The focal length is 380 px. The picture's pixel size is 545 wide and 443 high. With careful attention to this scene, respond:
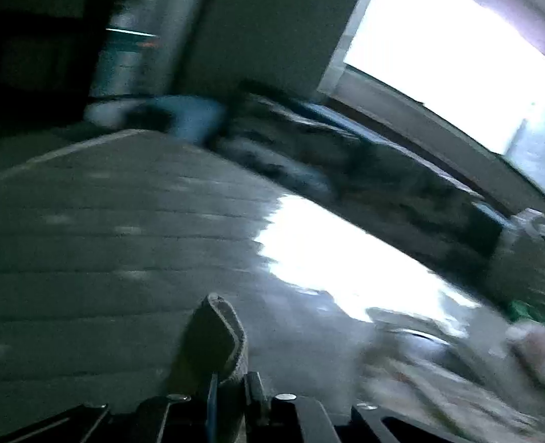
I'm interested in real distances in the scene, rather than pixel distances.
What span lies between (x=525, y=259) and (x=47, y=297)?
2194 mm

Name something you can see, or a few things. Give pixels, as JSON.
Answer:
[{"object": "fabric", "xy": [218, 339]}]

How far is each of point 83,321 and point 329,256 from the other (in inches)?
13.64

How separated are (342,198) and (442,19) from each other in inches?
69.18

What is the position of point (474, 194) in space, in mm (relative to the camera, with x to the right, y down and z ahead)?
(1066, -184, 1783)

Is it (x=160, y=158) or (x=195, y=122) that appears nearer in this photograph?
(x=160, y=158)

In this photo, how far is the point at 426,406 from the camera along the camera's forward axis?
1.068 feet

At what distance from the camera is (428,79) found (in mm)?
2460

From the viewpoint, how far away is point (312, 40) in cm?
186.0

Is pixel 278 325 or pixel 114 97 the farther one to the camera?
pixel 114 97

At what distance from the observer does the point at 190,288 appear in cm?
33.4

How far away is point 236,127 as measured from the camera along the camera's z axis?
5.904 feet

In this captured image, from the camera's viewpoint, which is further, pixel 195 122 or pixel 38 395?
pixel 195 122

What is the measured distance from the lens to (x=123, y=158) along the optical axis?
1.718ft

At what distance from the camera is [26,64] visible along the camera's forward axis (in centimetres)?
207.5

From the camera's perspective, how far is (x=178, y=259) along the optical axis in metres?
0.36

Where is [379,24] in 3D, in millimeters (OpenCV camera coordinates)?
(802, -1463, 2406)

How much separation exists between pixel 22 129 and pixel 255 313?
2.48 meters
